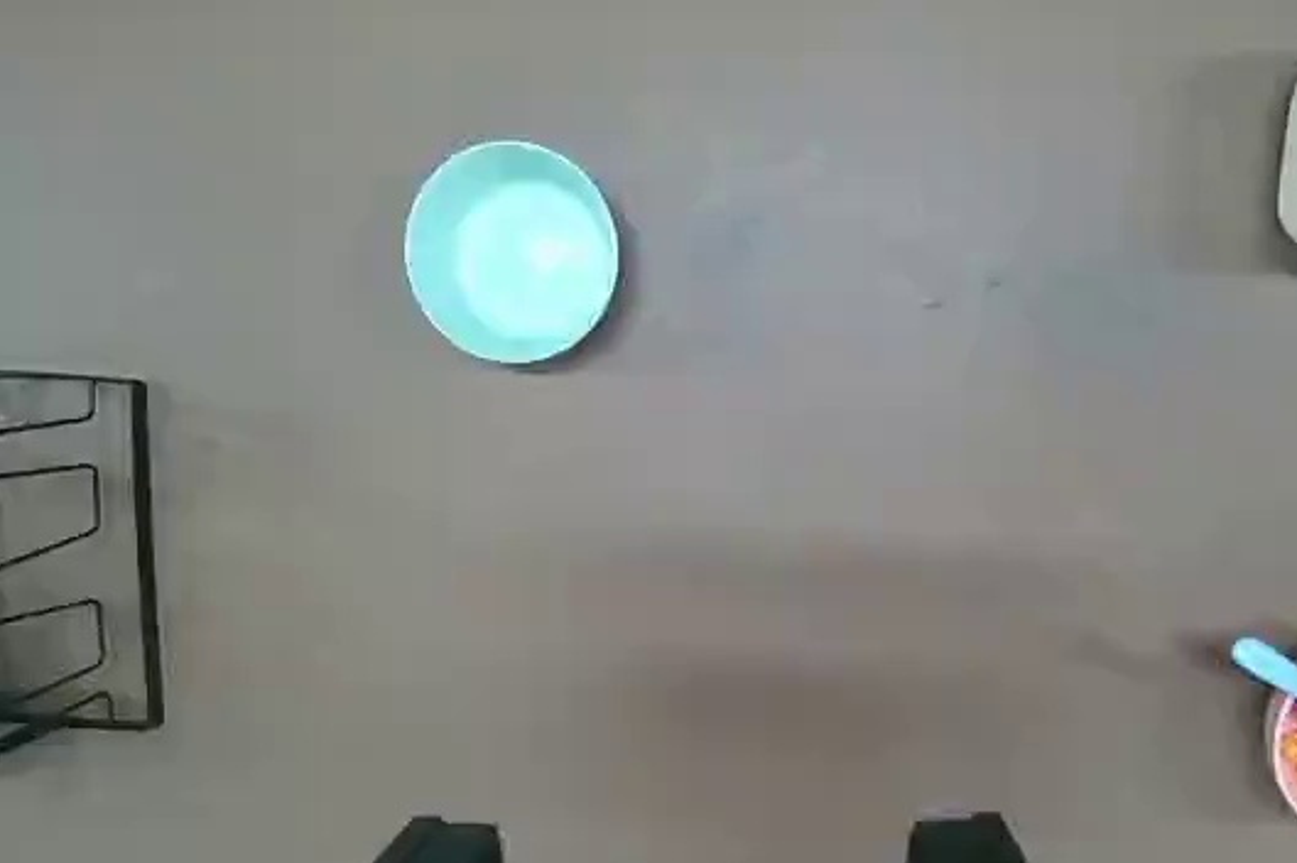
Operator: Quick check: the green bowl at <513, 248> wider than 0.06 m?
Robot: Yes
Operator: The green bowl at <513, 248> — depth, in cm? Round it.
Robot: 56
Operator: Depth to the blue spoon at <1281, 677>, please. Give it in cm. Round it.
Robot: 52
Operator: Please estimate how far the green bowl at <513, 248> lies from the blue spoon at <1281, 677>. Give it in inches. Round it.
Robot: 20
